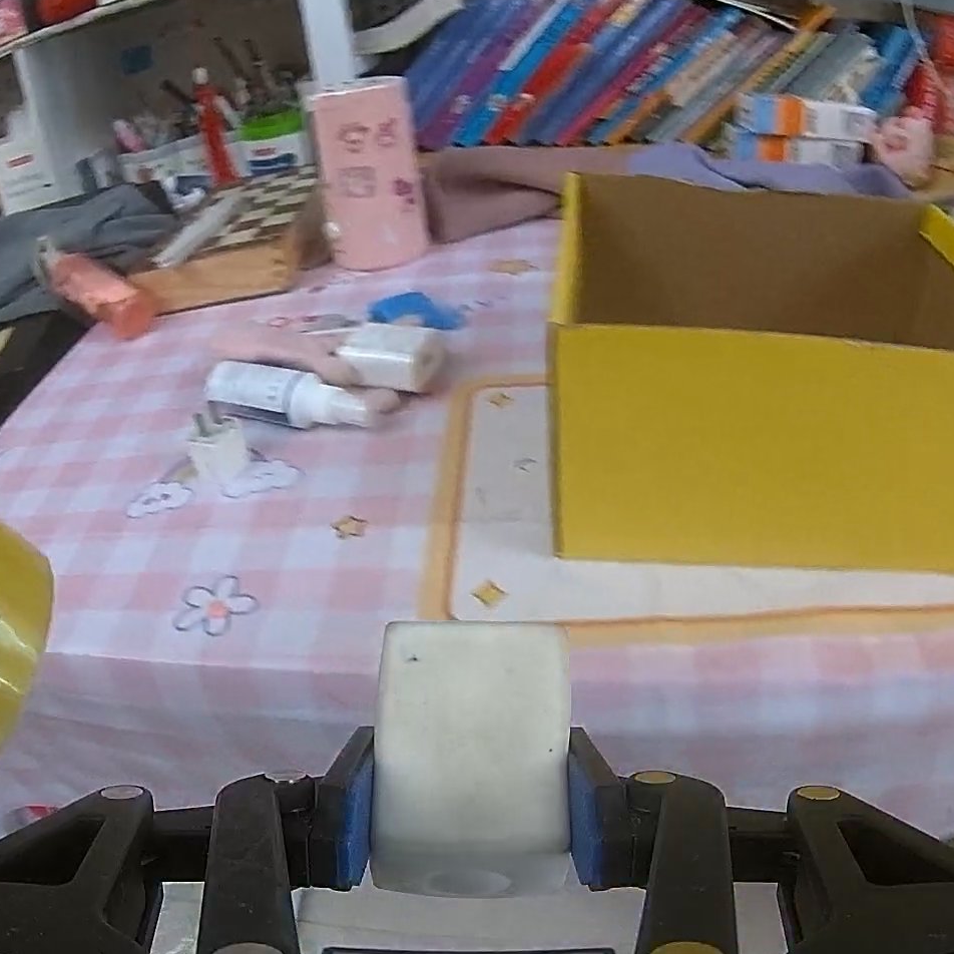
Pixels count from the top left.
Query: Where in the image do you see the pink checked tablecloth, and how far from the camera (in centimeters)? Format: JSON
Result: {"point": [290, 541], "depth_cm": 36.5}
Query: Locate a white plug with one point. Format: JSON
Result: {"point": [218, 446]}
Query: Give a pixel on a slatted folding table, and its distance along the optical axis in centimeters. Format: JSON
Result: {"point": null, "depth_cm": null}
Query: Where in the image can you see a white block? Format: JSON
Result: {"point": [475, 731]}
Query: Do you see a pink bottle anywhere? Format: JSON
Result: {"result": true}
